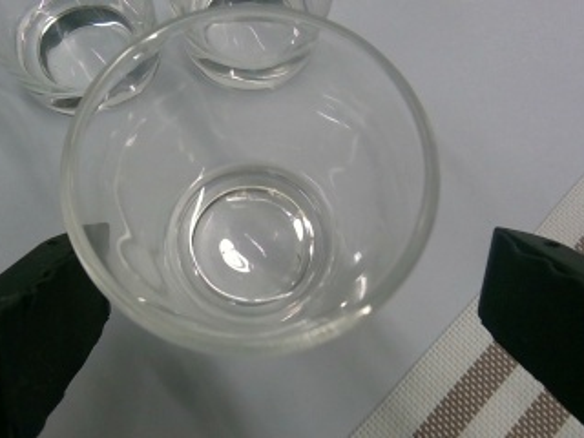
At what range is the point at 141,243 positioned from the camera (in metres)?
0.153

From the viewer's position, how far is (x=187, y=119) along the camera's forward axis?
171 mm

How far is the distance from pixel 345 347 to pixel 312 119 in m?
0.095

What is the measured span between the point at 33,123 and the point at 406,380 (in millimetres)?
186

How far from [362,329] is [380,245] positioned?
0.110ft

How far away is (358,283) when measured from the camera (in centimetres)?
15.6

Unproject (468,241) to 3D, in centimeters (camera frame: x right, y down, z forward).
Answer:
(7.0, 0.9, 16.4)

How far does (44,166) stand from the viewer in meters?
0.160

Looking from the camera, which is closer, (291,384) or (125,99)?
(291,384)

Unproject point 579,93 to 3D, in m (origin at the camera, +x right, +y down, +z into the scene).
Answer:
(0.128, -0.056, 0.189)

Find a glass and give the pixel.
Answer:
[250, 179]

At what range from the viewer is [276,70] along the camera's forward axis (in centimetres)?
17.4

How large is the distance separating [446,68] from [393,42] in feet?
0.088

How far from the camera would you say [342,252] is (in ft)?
0.522

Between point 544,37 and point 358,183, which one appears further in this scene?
point 544,37

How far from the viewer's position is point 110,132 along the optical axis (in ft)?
0.545

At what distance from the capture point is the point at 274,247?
157mm

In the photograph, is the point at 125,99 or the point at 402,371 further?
the point at 125,99
